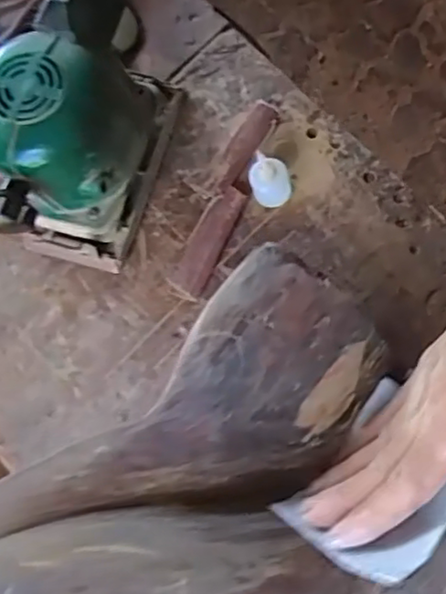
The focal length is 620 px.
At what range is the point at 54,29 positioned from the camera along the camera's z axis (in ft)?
1.780

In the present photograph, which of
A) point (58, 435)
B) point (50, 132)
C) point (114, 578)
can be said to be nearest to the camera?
point (114, 578)

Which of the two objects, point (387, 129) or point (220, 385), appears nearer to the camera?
point (220, 385)

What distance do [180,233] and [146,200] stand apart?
0.170 ft

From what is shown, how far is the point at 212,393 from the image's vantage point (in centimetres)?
34.9

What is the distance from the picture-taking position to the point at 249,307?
1.161 ft

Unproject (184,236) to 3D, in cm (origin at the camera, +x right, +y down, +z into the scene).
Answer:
(-3.7, -6.4, 66.1)

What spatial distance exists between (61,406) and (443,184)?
975 millimetres

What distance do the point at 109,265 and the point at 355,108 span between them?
3.078 ft

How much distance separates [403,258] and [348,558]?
36.0 centimetres

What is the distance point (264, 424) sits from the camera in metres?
0.360

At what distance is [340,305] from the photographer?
1.198 feet

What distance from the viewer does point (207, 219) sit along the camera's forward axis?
25.32 inches

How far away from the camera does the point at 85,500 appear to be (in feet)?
1.154

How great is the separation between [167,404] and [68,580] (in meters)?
0.091

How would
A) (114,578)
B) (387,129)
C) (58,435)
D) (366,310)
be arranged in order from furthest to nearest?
1. (387,129)
2. (58,435)
3. (366,310)
4. (114,578)

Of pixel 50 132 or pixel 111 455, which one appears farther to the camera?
pixel 50 132

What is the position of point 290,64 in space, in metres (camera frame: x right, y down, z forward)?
(0.160, -0.555, 1.447)

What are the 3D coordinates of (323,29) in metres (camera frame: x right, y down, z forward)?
(0.238, -0.641, 1.436)

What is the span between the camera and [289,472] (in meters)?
0.369

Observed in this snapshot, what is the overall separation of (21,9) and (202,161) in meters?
0.277

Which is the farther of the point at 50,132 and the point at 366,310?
the point at 366,310

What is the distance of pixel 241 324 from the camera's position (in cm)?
35.3
